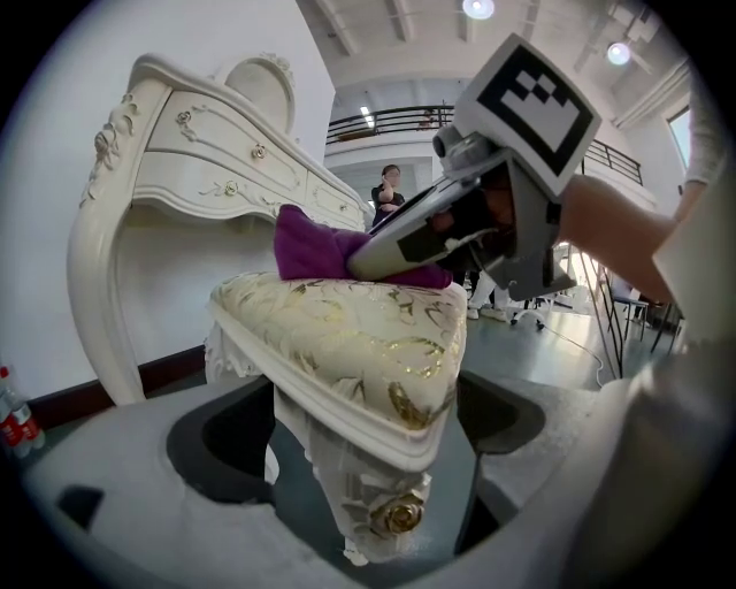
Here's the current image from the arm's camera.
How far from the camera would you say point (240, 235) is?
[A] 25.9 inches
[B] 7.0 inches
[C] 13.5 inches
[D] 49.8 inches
[A] 25.9 inches
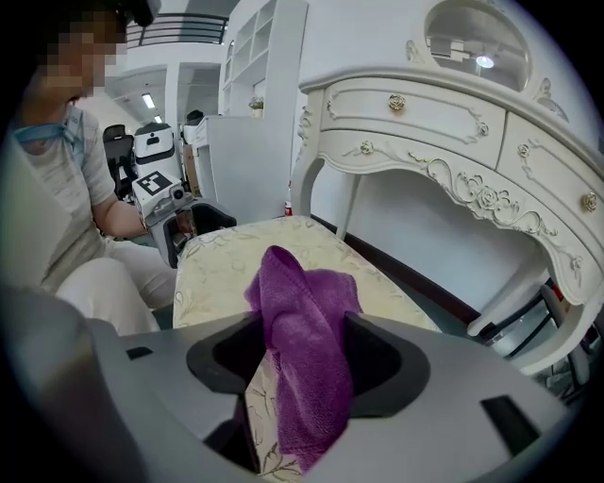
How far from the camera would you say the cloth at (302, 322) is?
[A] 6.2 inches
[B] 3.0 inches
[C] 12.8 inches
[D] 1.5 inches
[B] 3.0 inches
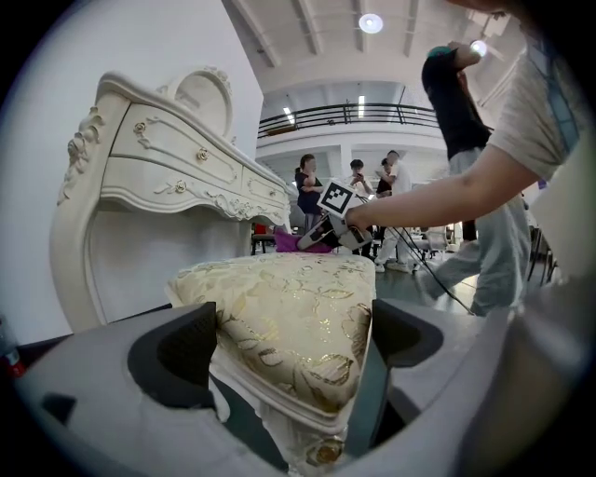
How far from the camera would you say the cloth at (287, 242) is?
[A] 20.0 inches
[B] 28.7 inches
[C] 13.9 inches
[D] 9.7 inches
[C] 13.9 inches
